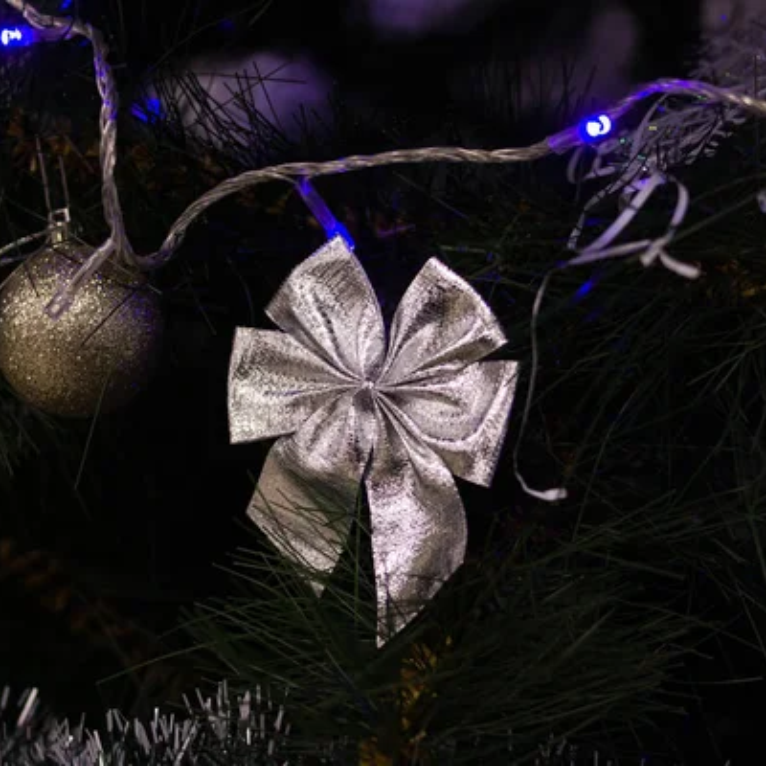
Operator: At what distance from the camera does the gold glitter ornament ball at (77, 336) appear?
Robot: I'd say 40.3 centimeters.
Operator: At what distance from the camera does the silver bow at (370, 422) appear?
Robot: I'd say 38.7 centimeters.
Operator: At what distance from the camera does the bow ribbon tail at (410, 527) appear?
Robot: I'd say 37.6 centimeters.
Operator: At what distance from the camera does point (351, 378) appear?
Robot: I'd say 39.0 centimeters.
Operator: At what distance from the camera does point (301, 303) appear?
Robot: I'd say 38.7 centimeters.
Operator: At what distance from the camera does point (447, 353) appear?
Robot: I'd say 37.5 centimeters.
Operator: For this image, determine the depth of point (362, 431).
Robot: Point (362, 431) sits about 38.7 centimeters away.
